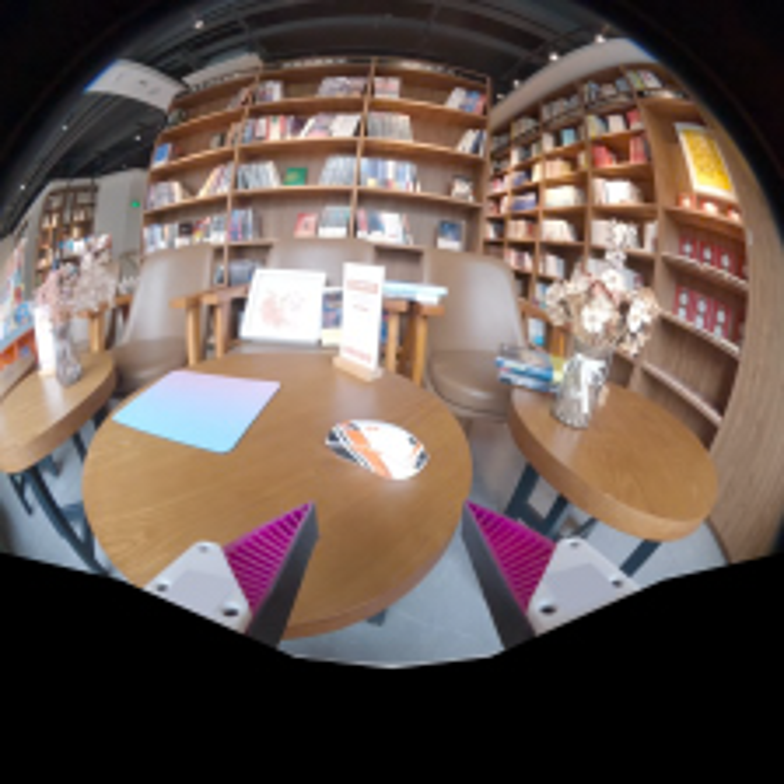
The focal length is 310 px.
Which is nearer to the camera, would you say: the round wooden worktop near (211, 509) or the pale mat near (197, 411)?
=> Should be the round wooden worktop.
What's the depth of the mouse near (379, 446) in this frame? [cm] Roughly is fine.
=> 35 cm from the camera.
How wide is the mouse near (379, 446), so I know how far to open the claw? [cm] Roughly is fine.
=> Around 5 cm, I'd say.
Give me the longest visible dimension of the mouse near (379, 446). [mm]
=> Around 114 mm, longest side.
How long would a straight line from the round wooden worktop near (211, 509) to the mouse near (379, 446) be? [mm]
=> Close to 204 mm.
